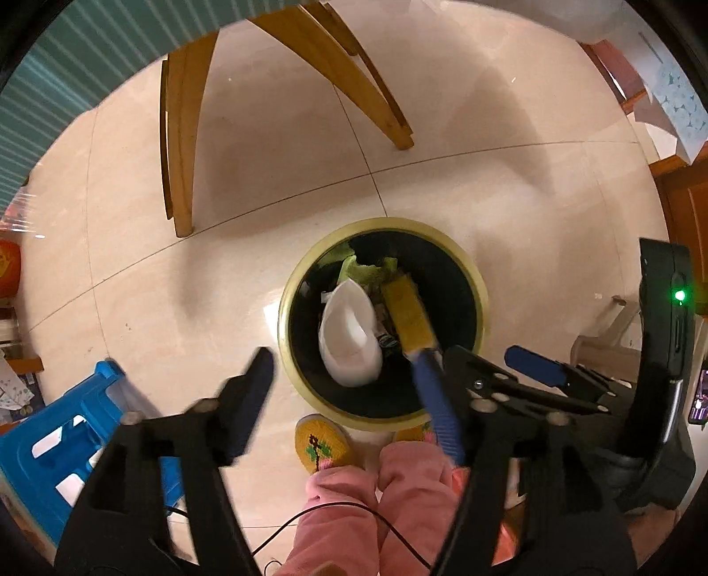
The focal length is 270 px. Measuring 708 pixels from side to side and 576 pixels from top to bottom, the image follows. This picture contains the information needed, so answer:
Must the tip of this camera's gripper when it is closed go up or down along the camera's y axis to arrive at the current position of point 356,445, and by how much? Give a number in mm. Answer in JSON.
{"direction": "down", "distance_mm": 320}

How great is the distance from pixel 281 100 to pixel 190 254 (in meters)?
0.427

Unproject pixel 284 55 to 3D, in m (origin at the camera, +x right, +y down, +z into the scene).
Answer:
(-0.187, -0.638, 0.554)

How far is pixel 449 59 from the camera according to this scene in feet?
1.845

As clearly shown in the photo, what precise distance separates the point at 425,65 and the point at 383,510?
3.322ft

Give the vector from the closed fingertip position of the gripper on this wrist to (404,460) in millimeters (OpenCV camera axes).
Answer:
(98, 293, 290)

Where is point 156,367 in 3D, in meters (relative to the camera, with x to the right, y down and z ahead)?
(-0.474, 0.208, 0.518)

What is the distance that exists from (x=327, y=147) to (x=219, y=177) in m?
0.252

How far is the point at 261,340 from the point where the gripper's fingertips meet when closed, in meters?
0.447

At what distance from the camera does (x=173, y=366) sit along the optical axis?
0.520m

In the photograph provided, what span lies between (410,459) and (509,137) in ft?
2.572

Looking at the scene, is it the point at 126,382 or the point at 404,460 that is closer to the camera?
the point at 404,460

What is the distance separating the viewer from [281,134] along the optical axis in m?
0.545

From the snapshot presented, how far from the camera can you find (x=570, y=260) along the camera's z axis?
551 millimetres

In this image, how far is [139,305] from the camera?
1.716ft

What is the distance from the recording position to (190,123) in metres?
0.246

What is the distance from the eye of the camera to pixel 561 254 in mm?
550

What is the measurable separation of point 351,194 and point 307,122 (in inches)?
8.32

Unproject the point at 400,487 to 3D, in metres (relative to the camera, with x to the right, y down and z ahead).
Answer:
(0.084, 0.350, 0.365)

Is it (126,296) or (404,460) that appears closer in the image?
(404,460)

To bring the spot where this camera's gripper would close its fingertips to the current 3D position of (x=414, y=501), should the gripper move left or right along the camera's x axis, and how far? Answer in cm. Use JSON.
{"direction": "right", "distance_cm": 10.1}

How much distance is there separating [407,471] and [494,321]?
36.0 centimetres

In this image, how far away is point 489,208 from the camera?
548 mm

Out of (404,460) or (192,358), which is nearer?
(404,460)

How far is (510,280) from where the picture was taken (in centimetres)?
54.4
